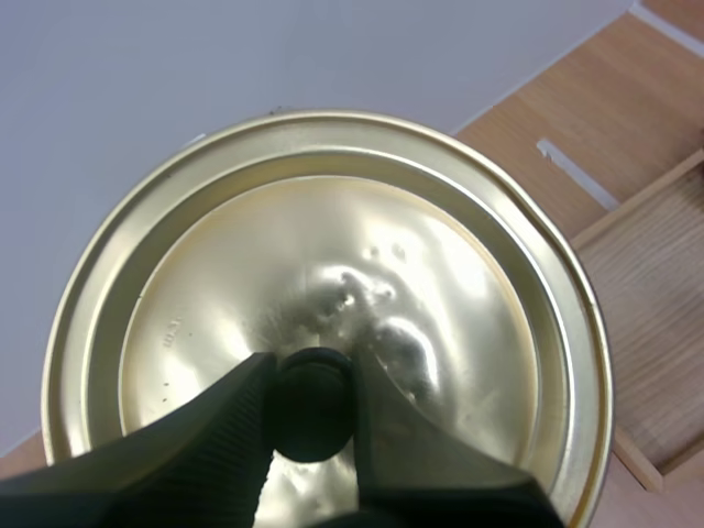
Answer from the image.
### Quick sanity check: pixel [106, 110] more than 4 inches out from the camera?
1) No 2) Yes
2)

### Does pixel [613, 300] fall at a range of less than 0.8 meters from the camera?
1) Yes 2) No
1)

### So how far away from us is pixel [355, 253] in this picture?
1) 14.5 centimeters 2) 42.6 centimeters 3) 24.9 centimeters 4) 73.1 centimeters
1)

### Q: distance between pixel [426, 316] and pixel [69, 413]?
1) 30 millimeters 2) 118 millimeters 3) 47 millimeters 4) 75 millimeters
2)

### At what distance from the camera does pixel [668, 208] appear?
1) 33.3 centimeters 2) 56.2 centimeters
1)

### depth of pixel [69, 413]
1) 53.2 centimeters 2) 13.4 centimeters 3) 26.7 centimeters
2)

